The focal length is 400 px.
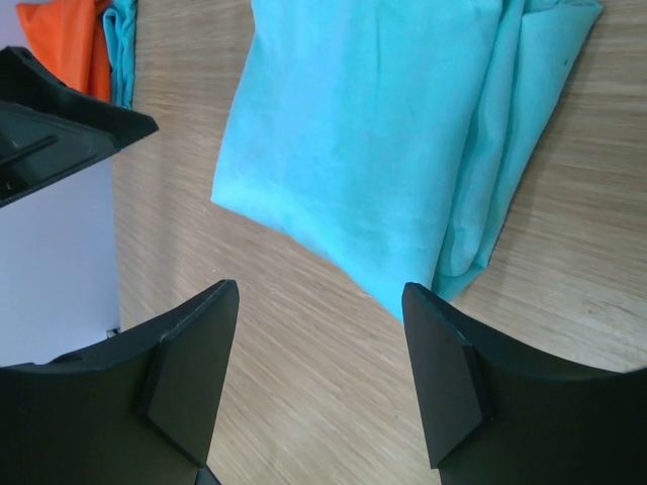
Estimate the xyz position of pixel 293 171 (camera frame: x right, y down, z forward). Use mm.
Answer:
(-20, -45, 253)

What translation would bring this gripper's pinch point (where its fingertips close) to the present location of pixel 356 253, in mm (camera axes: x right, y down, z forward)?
(21, -12, 77)

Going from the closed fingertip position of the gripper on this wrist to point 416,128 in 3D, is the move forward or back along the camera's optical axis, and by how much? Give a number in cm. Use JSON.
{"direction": "forward", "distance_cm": 5.3}

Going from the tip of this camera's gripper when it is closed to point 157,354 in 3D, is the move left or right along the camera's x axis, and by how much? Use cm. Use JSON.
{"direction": "left", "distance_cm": 3.2}

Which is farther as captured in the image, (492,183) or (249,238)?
(249,238)

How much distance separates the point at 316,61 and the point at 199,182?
0.835 ft

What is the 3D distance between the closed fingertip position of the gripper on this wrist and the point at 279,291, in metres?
0.233

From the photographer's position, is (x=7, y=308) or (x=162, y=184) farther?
(x=7, y=308)

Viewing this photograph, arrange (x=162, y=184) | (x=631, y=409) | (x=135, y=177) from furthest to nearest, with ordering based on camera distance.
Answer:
(x=135, y=177) → (x=162, y=184) → (x=631, y=409)

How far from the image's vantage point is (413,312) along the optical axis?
134 millimetres

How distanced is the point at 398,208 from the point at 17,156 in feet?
0.781

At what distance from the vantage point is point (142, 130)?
0.324 m

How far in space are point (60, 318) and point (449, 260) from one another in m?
0.835

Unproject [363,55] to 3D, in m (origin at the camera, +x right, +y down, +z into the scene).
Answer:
(0.022, -0.106, 0.223)

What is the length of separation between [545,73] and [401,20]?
7.8 centimetres

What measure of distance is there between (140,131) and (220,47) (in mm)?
129

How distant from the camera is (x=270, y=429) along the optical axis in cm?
42.7

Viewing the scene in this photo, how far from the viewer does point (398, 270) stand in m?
0.213

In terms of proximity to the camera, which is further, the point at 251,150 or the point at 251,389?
the point at 251,389

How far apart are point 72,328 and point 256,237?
25.02 inches

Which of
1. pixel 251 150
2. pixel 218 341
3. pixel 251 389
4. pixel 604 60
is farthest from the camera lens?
pixel 251 389

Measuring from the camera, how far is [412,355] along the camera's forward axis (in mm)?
134

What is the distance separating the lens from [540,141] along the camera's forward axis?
0.648 ft

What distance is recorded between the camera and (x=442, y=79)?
19.3 cm

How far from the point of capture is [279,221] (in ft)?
0.889

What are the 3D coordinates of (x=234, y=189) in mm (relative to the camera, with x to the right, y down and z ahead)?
(-72, -41, 311)

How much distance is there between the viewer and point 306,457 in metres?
0.385
